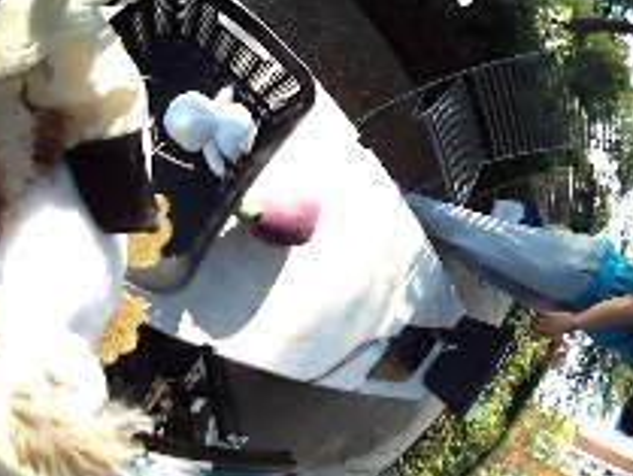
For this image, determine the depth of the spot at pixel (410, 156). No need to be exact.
1.3 meters.

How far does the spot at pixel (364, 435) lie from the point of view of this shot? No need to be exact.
1.9 meters.

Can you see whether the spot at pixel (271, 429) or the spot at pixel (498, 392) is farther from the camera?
The spot at pixel (498, 392).

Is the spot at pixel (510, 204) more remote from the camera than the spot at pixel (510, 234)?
Yep.

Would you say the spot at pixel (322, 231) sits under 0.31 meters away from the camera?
Nope.

